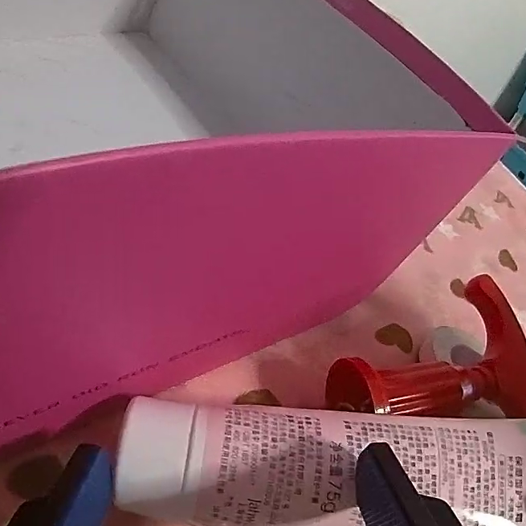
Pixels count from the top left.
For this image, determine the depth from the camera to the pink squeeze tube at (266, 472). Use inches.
4.8
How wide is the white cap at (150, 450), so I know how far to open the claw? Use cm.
1.8
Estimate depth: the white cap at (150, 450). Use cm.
11.9
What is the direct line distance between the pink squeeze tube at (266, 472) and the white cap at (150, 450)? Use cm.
3.0
